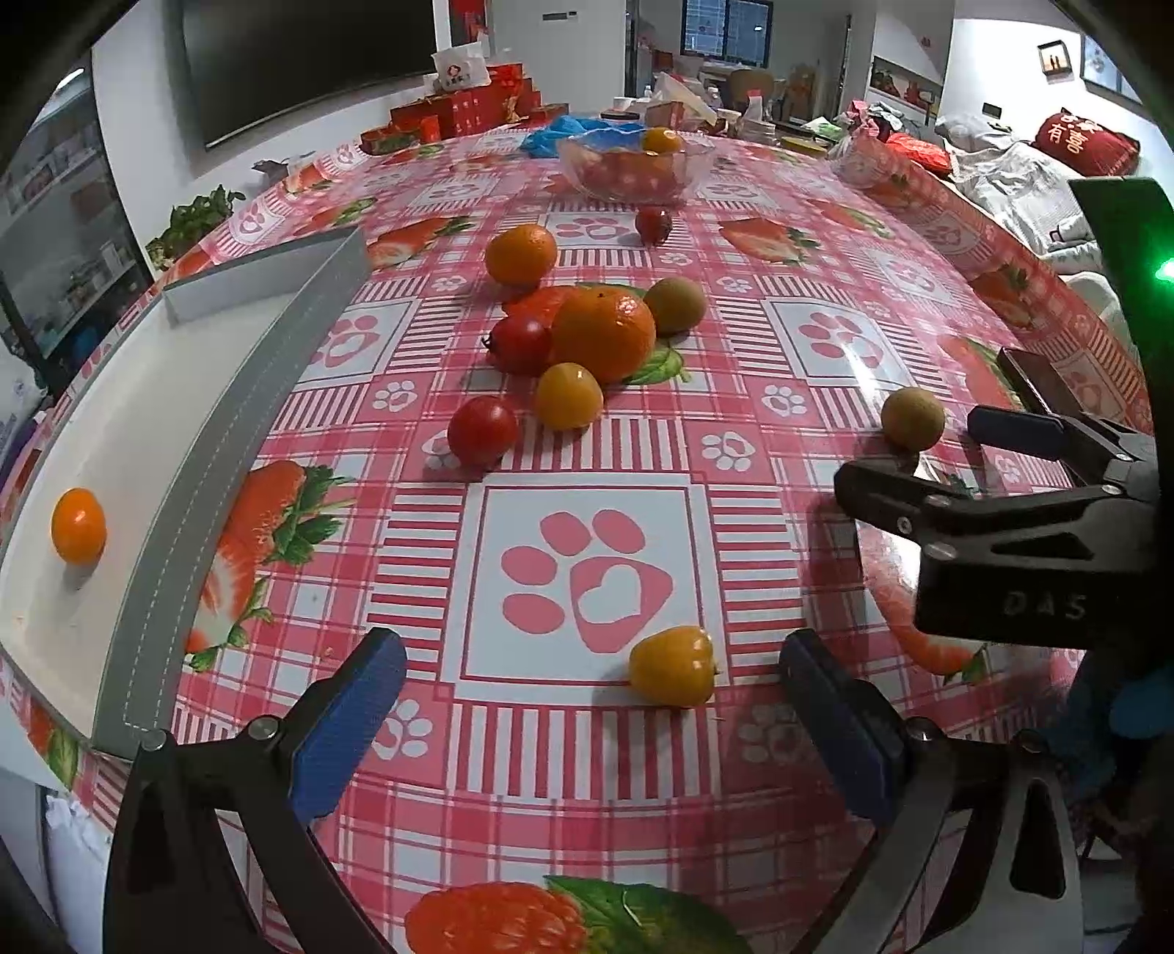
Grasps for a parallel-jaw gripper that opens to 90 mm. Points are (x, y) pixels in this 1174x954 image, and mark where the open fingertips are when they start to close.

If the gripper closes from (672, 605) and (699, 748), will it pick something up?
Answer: Yes

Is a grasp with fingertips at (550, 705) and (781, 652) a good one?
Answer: Yes

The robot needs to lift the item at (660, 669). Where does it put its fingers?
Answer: [[587, 679], [745, 669]]

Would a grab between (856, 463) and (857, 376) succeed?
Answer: No

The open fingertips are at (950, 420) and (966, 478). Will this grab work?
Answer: No

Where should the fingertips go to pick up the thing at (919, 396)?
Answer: [[828, 402], [967, 467]]

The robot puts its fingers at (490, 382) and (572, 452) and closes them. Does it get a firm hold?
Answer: No

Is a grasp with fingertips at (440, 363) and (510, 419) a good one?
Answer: No

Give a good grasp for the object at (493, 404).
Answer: [[456, 505], [508, 390]]

